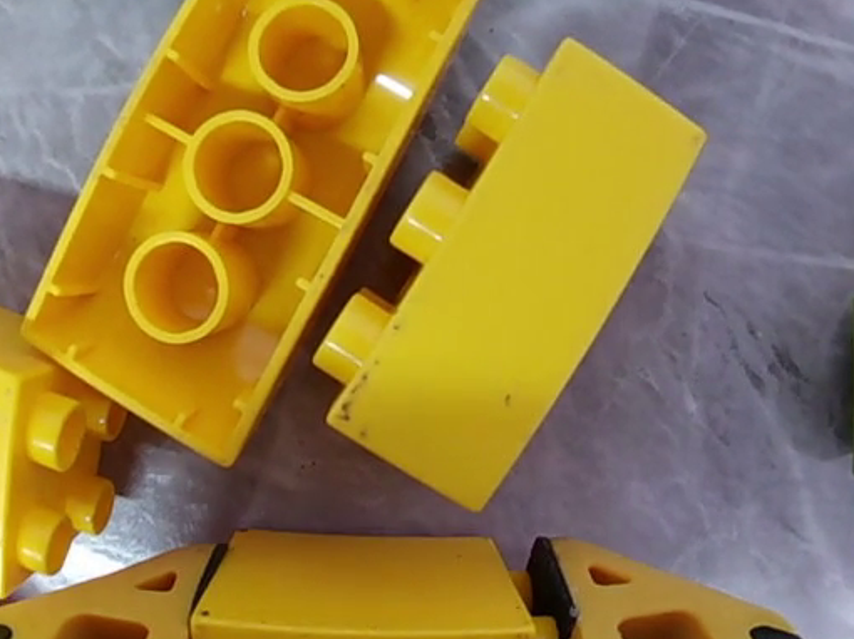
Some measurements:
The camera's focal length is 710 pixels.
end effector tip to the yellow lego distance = 0.8 inches
